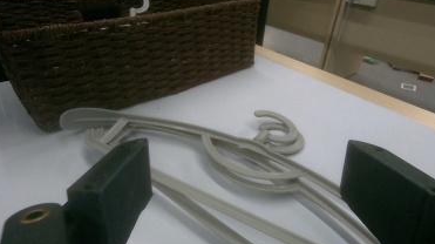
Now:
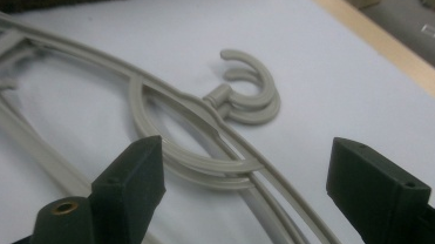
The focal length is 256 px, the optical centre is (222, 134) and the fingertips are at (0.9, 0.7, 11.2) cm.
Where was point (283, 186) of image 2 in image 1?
[324, 183]
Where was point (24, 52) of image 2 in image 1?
[125, 132]
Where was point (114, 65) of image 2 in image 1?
[188, 129]
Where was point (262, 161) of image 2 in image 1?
[304, 169]
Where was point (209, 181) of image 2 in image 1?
[269, 187]
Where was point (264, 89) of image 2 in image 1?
[290, 132]
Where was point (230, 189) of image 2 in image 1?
[286, 192]
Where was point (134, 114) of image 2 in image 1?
[210, 153]
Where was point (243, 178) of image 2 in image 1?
[293, 184]
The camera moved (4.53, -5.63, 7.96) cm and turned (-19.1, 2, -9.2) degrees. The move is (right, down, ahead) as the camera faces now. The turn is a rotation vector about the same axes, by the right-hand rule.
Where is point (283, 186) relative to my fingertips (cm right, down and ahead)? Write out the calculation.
Match in image 1: (324, 183)
Lens distortion: small
Corrected for the turn = (324, 183) rotated by (19.1, -2, 9.2) degrees = (310, 112)
Shift in y = 112 − 186 = -74 px
Pixels from centre = 112 − 134 = -22 px
Depth = (focal length × move down − pixels from centre × move ahead) / shift = (256 × (-5.63) − (-22) × 7.96) / (-74) = (-1441.28 − (-175.12)) / (-74) = -1266.16 / (-74) = 17.1 cm
Right of the camera = (x − centre x) × depth / focal length = (283 − 222) × 17.1 / 256 = 4.1 cm
Down from the camera = (y − centre y) × depth / focal length = (186 − 134) × 17.1 / 256 = 3.5 cm
Offset = (right, down, depth) − fingertips = (4.1, 3.5, 17.1) − (0.9, 0.7, 11.2) = (3.2, 2.8, 5.9) cm
If I closed now, would that point be between the fingertips? no
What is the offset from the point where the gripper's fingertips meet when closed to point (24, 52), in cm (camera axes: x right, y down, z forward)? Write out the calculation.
Match in image 1: (125, 132)
Lens distortion: small
Corrected for the turn = (125, 132) rotated by (19.1, -2, 9.2) degrees = (116, 25)
Shift in x = 116 − 24 = 92 px
Pixels from centre = 116 − 222 = -106 px
Depth = (focal length × move right − pixels from centre × move ahead) / shift = (256 × 4.53 − (-106) × 7.96) / 92 = (1159.68 − (-843.76)) / 92 = 2003.44 / 92 = 21.8 cm
Right of the camera ≈ -17.1 cm
Down from the camera ≈ -7.1 cm
Offset = (right, down, depth) − fingertips = (-17.1, -7.1, 21.8) − (0.9, 0.7, 11.2) = (-18.0, -7.8, 10.6) cm
If I closed now, would that point be between the fingertips? no
